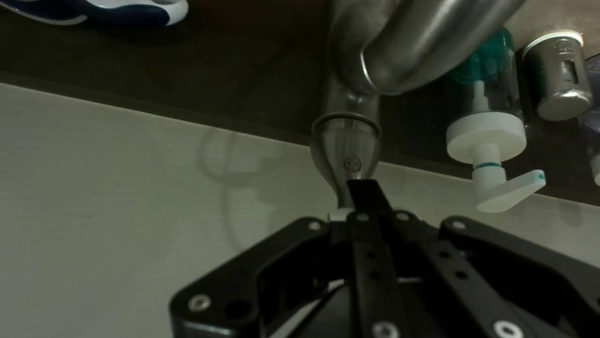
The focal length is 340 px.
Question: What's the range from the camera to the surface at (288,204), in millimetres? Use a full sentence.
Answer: The camera is separated from the surface at (288,204) by 324mm.

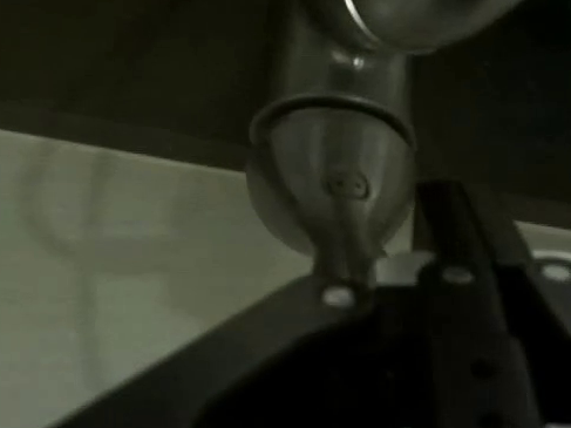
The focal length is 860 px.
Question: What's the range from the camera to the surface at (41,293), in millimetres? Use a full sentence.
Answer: The camera is separated from the surface at (41,293) by 327mm.

